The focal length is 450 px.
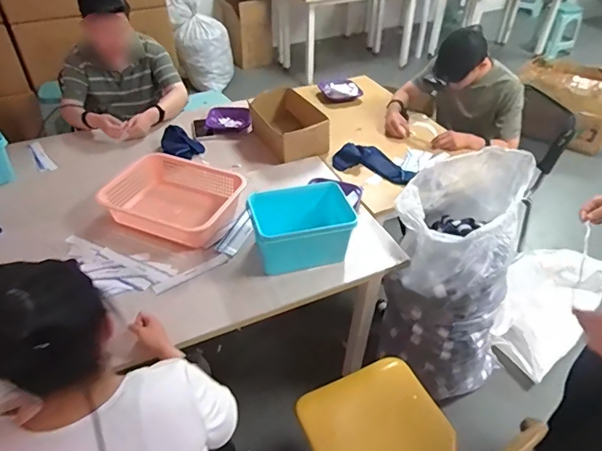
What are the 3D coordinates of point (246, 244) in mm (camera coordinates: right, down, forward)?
(-162, 58, 1338)

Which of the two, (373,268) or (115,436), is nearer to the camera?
(115,436)

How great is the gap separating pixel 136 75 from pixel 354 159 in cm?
105.3

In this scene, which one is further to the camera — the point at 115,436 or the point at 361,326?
the point at 361,326

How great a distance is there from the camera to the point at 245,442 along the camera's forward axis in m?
1.691

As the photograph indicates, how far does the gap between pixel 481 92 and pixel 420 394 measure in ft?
4.226

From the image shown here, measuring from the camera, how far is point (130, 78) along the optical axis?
1.984m

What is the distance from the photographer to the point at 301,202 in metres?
1.288

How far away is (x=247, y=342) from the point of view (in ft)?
6.072

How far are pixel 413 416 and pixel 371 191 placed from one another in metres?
0.765

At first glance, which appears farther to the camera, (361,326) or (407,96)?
(407,96)

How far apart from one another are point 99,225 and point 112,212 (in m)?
0.063

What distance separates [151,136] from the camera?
177.1 centimetres

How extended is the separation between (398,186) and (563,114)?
1325mm

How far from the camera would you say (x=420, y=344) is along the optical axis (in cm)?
162.0

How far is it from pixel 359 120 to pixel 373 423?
51.48 inches

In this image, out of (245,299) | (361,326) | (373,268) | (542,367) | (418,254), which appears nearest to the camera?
(245,299)

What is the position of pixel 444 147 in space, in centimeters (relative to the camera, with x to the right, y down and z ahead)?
(58.2, -31.5, 180.3)

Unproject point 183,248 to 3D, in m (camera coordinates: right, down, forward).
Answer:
(-0.339, 0.066, 1.291)

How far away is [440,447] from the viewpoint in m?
1.183

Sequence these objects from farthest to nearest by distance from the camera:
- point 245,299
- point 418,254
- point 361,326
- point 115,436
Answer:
point 361,326 > point 418,254 > point 245,299 > point 115,436

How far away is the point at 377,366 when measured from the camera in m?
1.402

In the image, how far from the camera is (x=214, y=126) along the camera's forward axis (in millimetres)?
1875
